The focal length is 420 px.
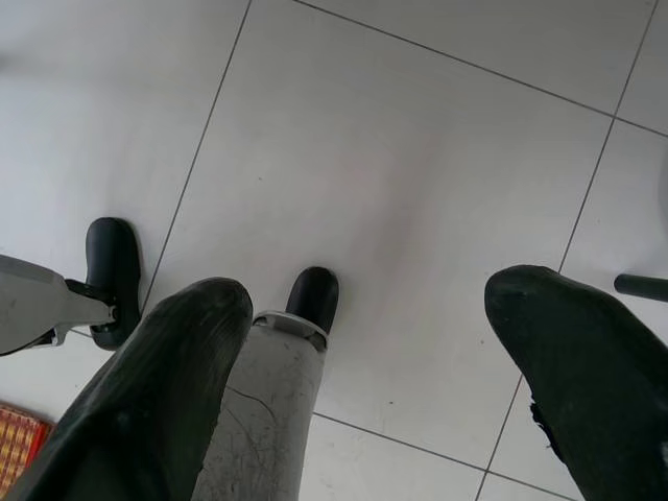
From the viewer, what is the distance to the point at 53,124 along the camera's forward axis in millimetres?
621

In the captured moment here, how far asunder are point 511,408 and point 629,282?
25.5cm

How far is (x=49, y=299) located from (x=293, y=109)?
39.9cm

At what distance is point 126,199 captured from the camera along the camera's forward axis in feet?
2.059

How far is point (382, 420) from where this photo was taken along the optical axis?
63.8 centimetres

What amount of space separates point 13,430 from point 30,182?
1.198 feet

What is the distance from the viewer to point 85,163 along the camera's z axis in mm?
625

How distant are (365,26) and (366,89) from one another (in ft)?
0.308

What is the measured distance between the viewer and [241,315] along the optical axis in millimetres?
93

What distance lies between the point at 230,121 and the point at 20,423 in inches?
21.20

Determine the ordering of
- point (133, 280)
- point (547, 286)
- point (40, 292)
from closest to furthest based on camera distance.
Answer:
1. point (547, 286)
2. point (40, 292)
3. point (133, 280)

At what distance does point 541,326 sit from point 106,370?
7.8 centimetres

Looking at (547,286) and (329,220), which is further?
(329,220)

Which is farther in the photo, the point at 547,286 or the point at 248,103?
the point at 248,103

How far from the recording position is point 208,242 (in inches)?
24.81

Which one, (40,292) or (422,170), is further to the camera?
(422,170)

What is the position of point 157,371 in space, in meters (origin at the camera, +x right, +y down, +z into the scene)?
(-0.026, 0.019, 0.061)

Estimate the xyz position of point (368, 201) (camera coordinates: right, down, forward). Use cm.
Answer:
(5.5, -6.4, 62.6)

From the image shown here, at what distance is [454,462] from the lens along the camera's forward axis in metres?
0.639

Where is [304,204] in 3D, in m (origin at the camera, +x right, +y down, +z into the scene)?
(-0.042, -0.061, 0.627)

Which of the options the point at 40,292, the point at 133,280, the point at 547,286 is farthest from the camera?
the point at 133,280

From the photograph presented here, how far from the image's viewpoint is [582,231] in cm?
62.8

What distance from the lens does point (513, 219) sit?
626 millimetres
